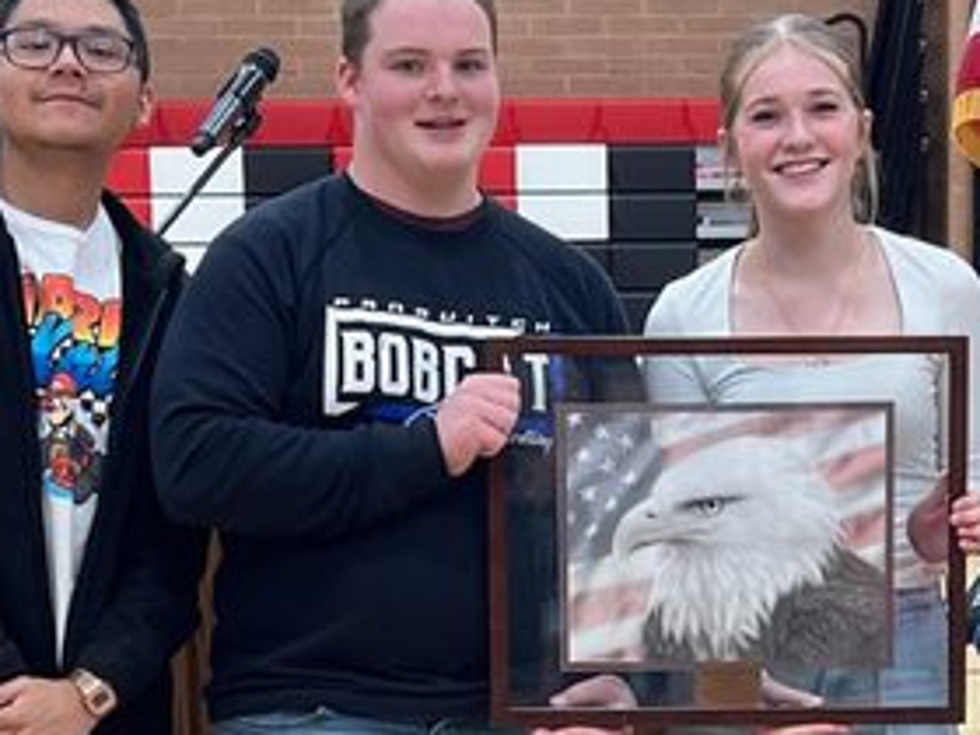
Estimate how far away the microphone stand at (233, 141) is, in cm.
311.1
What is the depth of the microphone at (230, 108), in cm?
304.3
